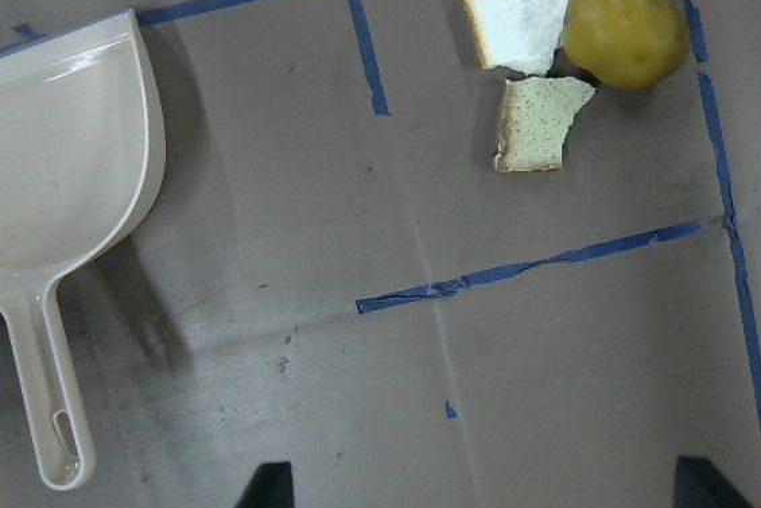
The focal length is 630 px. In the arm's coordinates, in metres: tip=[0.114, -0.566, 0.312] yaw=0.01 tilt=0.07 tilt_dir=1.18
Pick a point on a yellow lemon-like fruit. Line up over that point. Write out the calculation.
Yellow lemon-like fruit: at (622, 33)
Going straight down, the gripper lands at: (440, 306)
Offset right in the picture ≈ 0.121 m
Offset up in the picture ≈ 0.184 m
Picture right, in the arm's axes = (cos(yaw), sin(yaw)) = (cos(0.01), sin(0.01)) = (1.000, 0.010)
Picture up, in the arm's axes = (-sin(yaw), cos(yaw)) = (-0.010, 1.000)
Move = offset right × picture right + offset up × picture up = 0.121 × (1.000, 0.010) + 0.184 × (-0.010, 1.000) = (0.119, 0.185) m
Target = tip + move = (0.114, -0.566) + (0.119, 0.185) = (0.233, -0.381) m
Distance to move = √(0.119² + 0.185²) = 0.220 m
Lined up to begin with (within 0.02 m)? 0.220 ≥ 0.02, so no
